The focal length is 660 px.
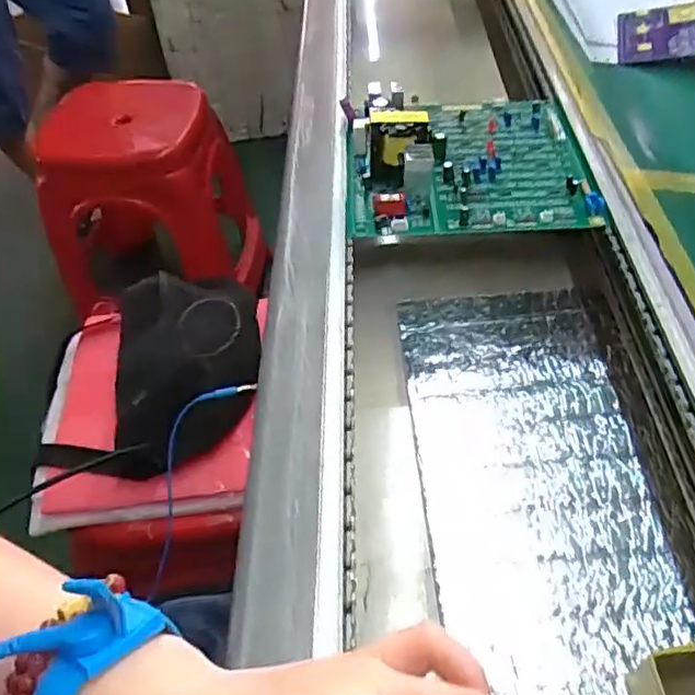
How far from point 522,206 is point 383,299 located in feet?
0.47

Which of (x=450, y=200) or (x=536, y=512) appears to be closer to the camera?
(x=536, y=512)

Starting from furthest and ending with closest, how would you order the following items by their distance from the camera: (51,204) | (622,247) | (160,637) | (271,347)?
(51,204) > (622,247) > (271,347) > (160,637)

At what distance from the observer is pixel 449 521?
1.384ft

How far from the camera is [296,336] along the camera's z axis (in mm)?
388

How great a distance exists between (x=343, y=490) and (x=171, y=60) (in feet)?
6.86

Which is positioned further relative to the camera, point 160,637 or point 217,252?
point 217,252

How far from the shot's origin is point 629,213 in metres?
0.45

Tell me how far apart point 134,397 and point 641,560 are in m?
0.47

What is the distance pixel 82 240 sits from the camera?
68.70 inches

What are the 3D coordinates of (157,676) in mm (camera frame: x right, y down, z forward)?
(-66, 114, 238)

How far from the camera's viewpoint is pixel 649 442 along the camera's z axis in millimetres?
447

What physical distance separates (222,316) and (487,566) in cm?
40.4

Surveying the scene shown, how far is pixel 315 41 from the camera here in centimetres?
72.8

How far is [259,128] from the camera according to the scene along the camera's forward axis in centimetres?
216.1

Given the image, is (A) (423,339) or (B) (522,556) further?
(A) (423,339)

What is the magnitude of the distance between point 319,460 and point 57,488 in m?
0.41

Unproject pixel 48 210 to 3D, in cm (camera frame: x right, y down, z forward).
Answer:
(-57.2, -26.4, 128.0)

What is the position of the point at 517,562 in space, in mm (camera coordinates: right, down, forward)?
(104, 130, 402)

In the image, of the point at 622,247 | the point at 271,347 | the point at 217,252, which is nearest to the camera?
the point at 271,347

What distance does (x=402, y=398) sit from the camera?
500 millimetres

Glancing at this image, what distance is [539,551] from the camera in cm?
40.5

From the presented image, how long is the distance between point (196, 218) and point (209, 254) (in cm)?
14.6
